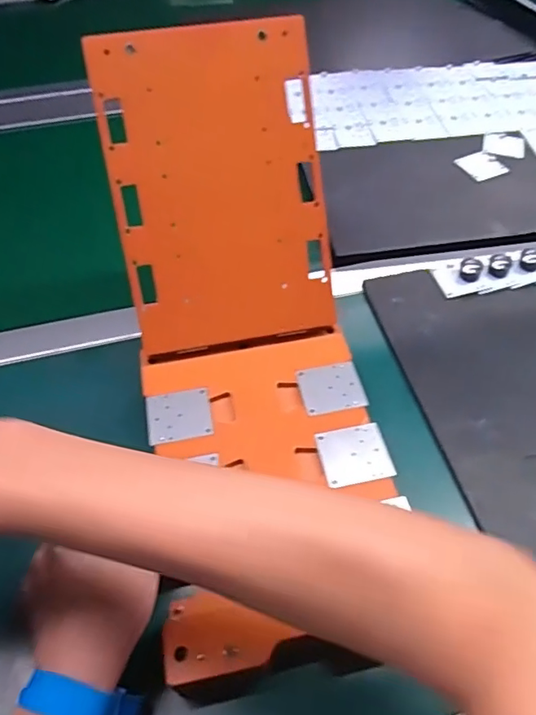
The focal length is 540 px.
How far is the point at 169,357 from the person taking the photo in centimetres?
44.0

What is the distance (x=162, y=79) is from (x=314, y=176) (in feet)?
0.43

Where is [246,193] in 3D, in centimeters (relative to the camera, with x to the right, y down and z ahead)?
(-1.7, -12.6, 41.5)

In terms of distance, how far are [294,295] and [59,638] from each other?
11.31 inches

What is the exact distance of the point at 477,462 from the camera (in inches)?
16.65

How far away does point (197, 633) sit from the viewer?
316 mm

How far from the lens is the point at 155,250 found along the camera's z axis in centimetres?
41.3

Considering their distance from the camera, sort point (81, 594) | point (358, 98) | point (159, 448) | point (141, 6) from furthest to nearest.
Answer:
point (141, 6), point (358, 98), point (159, 448), point (81, 594)

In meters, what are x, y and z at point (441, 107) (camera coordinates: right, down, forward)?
(0.227, -0.325, 0.701)

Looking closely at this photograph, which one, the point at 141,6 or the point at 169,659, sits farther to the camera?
the point at 141,6

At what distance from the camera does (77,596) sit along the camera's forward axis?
0.969 feet

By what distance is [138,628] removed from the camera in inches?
12.02

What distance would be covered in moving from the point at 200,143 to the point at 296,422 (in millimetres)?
219

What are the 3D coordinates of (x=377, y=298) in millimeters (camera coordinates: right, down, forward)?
(107, -58, 524)

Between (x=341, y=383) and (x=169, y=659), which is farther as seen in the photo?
(x=341, y=383)

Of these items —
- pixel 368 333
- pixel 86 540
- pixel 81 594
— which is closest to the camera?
pixel 86 540

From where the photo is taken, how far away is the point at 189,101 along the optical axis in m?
0.39

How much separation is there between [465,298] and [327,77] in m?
0.41

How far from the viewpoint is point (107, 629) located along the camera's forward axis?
29.4 centimetres

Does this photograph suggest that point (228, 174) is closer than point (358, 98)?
Yes

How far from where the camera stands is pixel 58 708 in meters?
0.28

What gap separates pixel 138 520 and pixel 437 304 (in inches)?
14.94

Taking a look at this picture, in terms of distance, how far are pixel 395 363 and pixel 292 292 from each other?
0.375 feet
